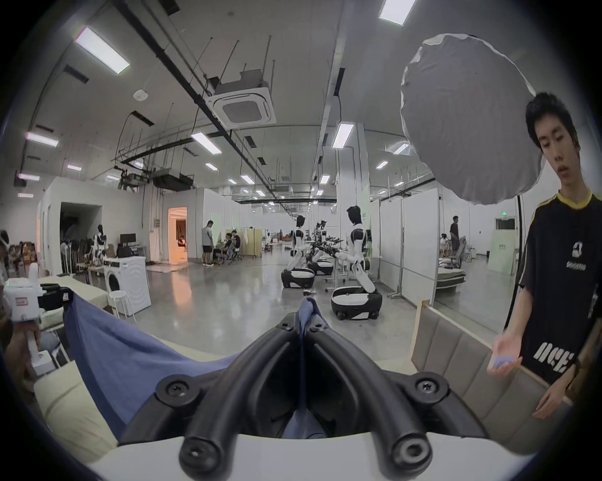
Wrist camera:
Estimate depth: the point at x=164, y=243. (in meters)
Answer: 6.43
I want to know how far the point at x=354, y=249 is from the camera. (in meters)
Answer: 2.22
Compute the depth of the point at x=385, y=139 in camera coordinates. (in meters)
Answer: 6.09
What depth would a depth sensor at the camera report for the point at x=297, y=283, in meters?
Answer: 3.70
